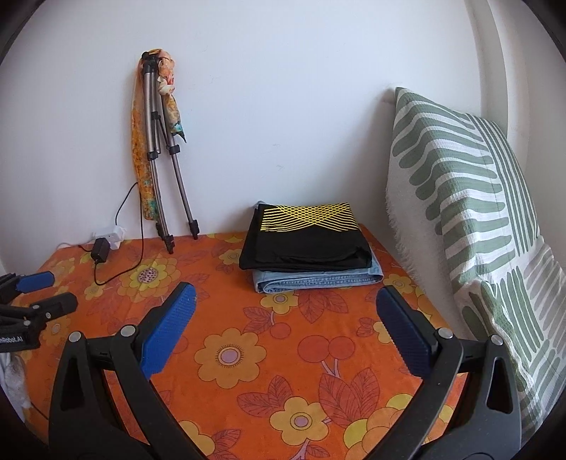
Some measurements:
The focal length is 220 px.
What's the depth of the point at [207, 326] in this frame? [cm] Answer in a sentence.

Along the camera's viewing axis, the point at [207, 326] is 31.9 centimeters out.

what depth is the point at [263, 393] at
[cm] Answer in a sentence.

From the viewpoint of this photo, the point at [263, 393] is 21.9 centimeters away.

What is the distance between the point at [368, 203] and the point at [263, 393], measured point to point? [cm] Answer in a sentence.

A straight line from the point at [368, 203] to the point at [263, 393] would be 56.7 centimeters long.

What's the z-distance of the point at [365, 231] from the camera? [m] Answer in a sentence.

The point at [365, 231] is at a depth of 0.614 meters.

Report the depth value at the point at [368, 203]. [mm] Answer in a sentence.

From the viewpoint of this photo, the point at [368, 203] is 623 millimeters away.

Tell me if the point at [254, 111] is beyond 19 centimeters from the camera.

yep

